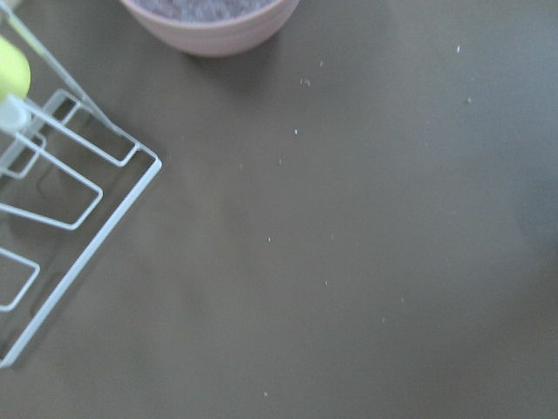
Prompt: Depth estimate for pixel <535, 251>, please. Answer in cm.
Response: About 36.2 centimetres.

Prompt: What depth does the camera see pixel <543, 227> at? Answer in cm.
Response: About 36.7 centimetres.

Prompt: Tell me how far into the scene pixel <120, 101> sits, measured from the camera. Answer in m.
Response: About 0.390 metres.

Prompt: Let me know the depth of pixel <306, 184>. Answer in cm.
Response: About 37.5 centimetres.

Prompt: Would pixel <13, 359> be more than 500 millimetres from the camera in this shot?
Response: No.

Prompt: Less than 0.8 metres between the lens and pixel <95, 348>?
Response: Yes.

